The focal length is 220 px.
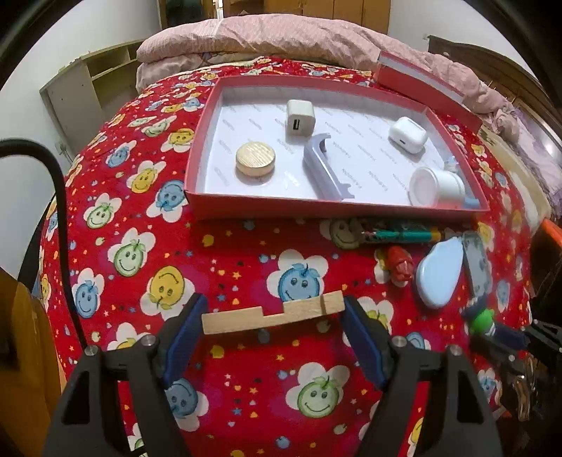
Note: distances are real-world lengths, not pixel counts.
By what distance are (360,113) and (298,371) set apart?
270mm

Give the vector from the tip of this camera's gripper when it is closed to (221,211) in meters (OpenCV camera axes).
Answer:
(-0.032, -0.053, 0.003)

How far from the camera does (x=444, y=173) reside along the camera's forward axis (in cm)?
12.9

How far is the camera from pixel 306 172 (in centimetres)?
16.6

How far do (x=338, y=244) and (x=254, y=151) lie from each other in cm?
9.4

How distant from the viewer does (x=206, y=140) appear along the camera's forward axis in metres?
0.159

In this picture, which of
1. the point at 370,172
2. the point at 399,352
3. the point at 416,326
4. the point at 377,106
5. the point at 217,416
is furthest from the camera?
the point at 377,106

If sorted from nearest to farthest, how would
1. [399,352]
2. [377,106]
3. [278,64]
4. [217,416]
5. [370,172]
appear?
1. [399,352]
2. [217,416]
3. [370,172]
4. [377,106]
5. [278,64]

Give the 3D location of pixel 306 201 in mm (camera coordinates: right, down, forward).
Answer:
(20, -22, 119)

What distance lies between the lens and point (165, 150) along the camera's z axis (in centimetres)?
17.6

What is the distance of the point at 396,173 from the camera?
174mm

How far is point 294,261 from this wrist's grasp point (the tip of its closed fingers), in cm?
2.7

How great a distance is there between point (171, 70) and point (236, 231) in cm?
74.6

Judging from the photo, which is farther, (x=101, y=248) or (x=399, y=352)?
(x=101, y=248)

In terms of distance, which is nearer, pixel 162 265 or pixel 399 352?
pixel 399 352

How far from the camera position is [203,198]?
0.120 meters

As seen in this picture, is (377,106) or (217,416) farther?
(377,106)

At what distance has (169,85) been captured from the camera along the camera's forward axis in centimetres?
34.5

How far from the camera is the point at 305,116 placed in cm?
16.5

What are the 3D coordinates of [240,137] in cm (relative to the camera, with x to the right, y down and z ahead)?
(-3.0, -9.5, 18.1)

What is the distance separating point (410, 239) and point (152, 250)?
187mm

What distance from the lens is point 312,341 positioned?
0.383 feet

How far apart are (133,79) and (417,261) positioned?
2.280 m

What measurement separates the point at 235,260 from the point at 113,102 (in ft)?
6.072

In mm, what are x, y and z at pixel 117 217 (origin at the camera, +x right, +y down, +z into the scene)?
(-130, -19, 146)

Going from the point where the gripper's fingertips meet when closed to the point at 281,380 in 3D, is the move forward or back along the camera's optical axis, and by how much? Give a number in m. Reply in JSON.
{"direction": "back", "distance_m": 0.024}

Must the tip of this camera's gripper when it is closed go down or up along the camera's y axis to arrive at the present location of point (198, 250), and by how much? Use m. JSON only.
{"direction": "up", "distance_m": 0.028}
